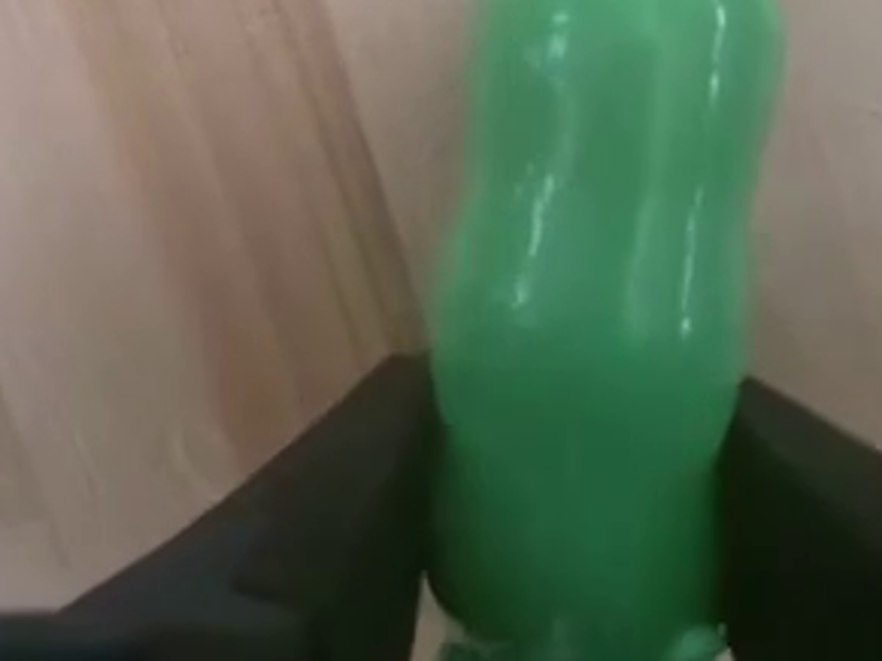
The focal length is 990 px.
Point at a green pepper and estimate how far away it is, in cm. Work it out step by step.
Location: (598, 426)
Edge pixels: (436, 284), (744, 313)
Size in pixels = √((744 - 436)² + (313 - 284)²) = 309 px
Actual size ≈ 2.6 cm
Distance = focal length · actual size / size in pixels = 990 · 2.6 / 309 = 8.3 cm
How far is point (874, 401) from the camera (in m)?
0.101
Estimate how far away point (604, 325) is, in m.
0.081
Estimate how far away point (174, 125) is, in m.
0.095
